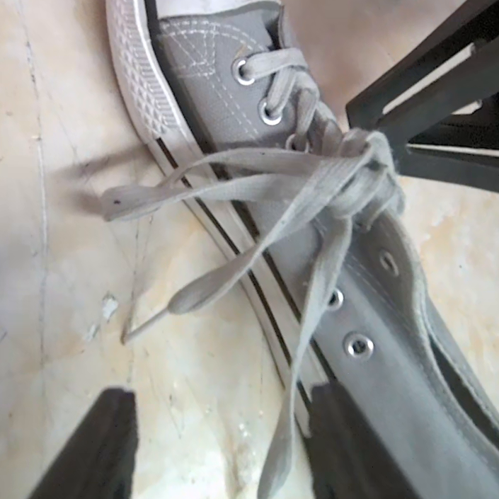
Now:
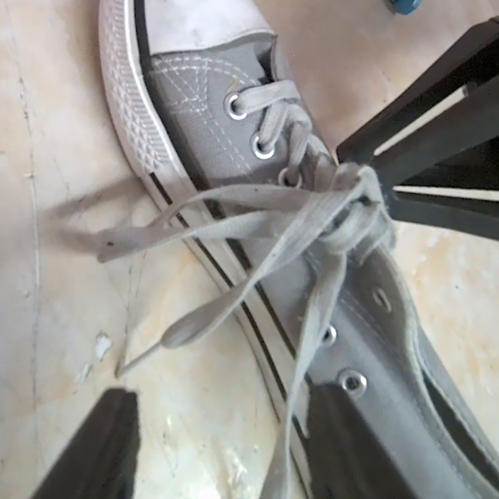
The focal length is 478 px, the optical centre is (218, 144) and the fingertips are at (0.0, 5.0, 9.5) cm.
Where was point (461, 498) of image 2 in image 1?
[467, 460]
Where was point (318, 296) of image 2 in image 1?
[323, 261]
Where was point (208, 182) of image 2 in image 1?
[215, 146]
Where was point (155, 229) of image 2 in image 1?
[162, 189]
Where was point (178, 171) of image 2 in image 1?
[185, 136]
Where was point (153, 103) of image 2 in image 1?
[161, 67]
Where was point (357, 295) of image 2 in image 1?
[363, 260]
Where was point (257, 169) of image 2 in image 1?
[265, 135]
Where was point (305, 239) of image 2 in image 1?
[314, 207]
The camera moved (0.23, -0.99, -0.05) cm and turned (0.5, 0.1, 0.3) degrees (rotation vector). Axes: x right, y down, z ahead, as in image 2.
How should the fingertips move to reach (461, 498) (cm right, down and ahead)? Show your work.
In image 1: (467, 460)
Lens distortion: small, but non-square pixels can throw off triangulation
Depth by eye ≈ 15.1 cm
Right of the camera ≈ 7.7 cm
Down from the camera ≈ 10.5 cm
From the fingertips = (right, down, depth) − fingertips = (7.7, 10.5, 15.1) − (0.0, 5.0, 9.5) = (7.7, 5.5, 5.6) cm
Would the fingertips close on that exact spot? no
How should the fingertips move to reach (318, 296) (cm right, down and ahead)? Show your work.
In image 1: (323, 261)
Lens distortion: small, but non-square pixels can throw off triangulation
Depth by eye ≈ 15.1 cm
Right of the camera ≈ 3.1 cm
Down from the camera ≈ 4.5 cm
From the fingertips = (right, down, depth) − fingertips = (3.1, 4.5, 15.1) − (0.0, 5.0, 9.5) = (3.1, -0.5, 5.6) cm
Would the fingertips close on that exact spot? no
